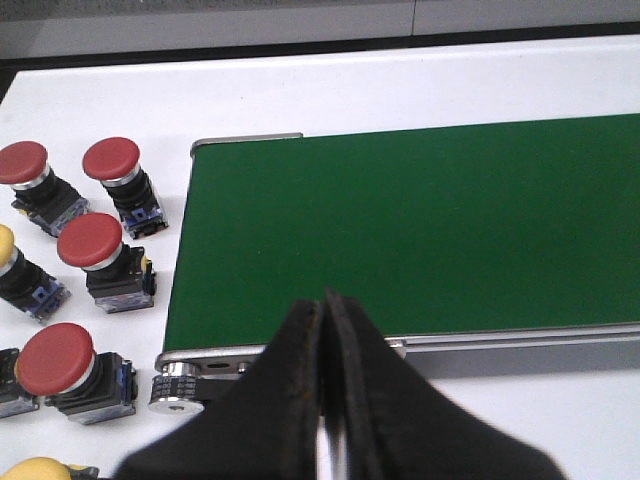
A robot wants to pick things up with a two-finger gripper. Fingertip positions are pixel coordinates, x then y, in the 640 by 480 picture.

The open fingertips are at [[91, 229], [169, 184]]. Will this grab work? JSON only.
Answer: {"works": false, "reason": "slips"}

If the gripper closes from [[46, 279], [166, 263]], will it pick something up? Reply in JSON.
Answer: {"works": true}

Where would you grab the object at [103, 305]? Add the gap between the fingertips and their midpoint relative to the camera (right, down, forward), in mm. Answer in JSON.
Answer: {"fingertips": [[65, 292], [148, 234]], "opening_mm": 60, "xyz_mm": [-137, 29, 319]}

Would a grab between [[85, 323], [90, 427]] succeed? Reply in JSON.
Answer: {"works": true}

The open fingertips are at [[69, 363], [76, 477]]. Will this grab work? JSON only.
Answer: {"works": false, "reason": "finger_hits_object"}

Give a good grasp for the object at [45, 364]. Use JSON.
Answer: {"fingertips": [[72, 315], [76, 449]]}

